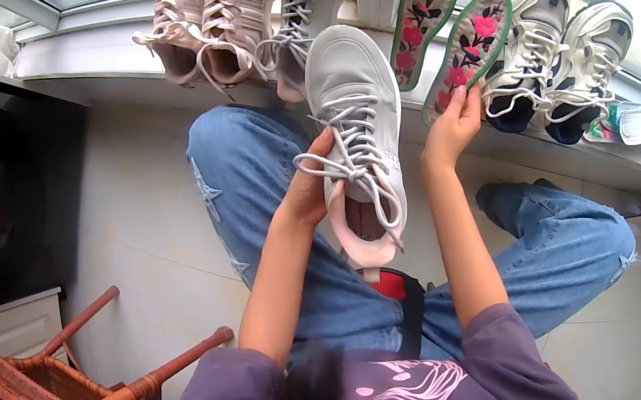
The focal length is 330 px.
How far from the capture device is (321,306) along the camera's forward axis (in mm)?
470

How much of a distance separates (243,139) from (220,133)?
30 mm

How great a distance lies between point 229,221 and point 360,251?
0.583ft

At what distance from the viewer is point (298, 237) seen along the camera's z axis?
364mm

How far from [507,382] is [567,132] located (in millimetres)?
336

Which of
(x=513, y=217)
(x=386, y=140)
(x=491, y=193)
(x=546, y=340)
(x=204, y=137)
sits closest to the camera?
(x=386, y=140)

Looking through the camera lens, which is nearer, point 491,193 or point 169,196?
point 491,193

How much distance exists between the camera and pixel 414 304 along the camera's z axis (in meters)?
0.453

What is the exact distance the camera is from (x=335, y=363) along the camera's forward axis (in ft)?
0.985

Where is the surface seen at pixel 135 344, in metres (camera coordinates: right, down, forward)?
(-0.646, 0.497, 0.916)

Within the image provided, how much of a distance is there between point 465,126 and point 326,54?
0.185 metres

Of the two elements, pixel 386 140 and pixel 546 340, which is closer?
pixel 386 140

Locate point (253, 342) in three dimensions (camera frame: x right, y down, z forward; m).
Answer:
(-0.081, 0.168, 0.355)

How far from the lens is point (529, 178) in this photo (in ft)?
2.283

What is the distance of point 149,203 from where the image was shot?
0.941 m

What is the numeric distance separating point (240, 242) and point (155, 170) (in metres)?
0.699

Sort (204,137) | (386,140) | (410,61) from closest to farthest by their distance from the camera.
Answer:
(386,140) < (204,137) < (410,61)

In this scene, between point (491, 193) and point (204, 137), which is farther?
point (491, 193)

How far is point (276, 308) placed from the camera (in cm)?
36.0

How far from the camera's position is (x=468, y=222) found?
1.158ft

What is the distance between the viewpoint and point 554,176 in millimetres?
722

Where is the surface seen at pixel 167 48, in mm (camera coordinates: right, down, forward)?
(-237, -224, 419)

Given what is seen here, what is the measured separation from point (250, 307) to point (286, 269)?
6.6cm
